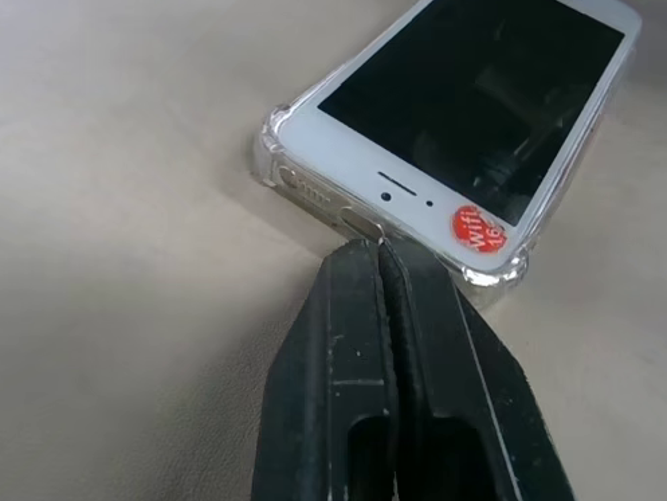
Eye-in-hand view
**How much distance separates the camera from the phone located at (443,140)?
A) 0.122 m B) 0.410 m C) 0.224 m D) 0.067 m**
A

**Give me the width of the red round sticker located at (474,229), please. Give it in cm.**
1.1 cm

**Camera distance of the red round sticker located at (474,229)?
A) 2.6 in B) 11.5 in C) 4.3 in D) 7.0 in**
C

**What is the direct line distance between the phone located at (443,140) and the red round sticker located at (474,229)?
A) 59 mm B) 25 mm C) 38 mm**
B

